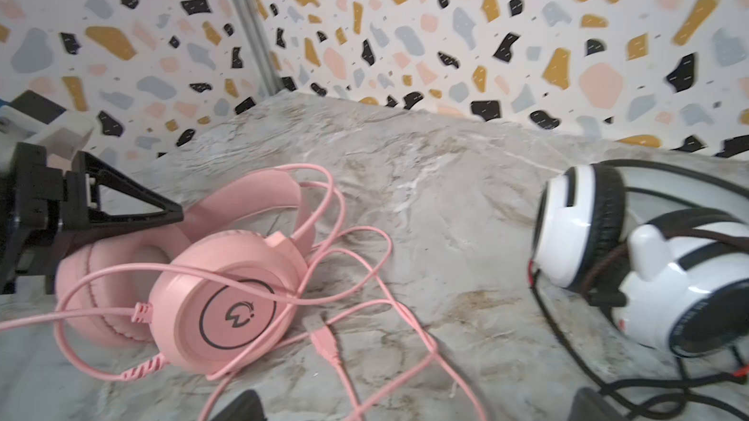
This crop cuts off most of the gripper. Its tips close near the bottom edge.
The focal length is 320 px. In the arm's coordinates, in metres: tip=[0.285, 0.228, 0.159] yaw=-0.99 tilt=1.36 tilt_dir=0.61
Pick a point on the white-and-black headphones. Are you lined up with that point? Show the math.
White-and-black headphones: at (671, 261)
Where the gripper would land if lowered vertically: below the picture
Error right in the picture ~ 0.147 m
Error up in the picture ~ 0.091 m
Picture right, in the arm's axes = (cos(yaw), sin(yaw)) = (cos(-0.99), sin(-0.99)) = (0.549, -0.836)
Picture up, in the arm's axes = (-sin(yaw), cos(yaw)) = (0.836, 0.549)
Move = error right * picture right + error up * picture up = 0.147 * (0.549, -0.836) + 0.091 * (0.836, 0.549) = (0.157, -0.073) m
Target = tip + move = (0.285, 0.228) + (0.157, -0.073) = (0.442, 0.155) m
Distance to move = sqrt(0.157**2 + (-0.073)**2) = 0.173 m
Lined up (within 0.02 m)? 0.173 >= 0.02, so no
